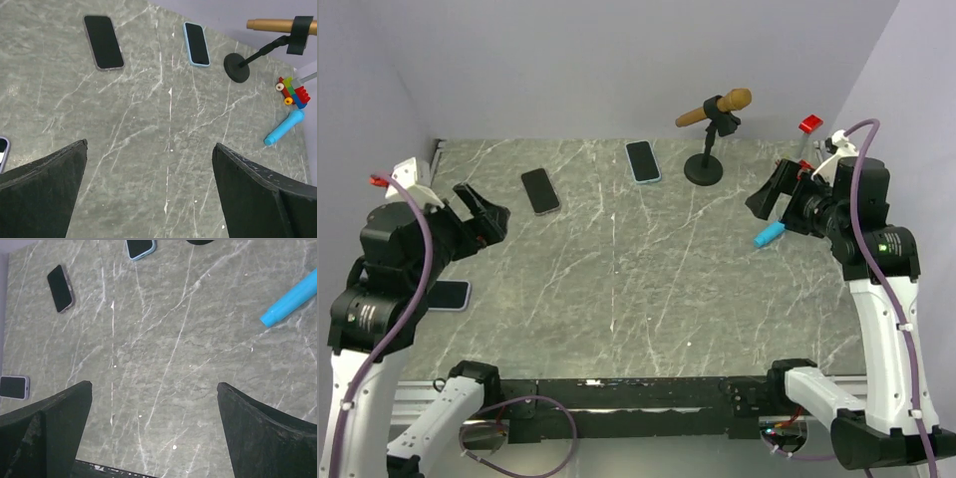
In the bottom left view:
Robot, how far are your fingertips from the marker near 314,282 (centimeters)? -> around 36.4 cm
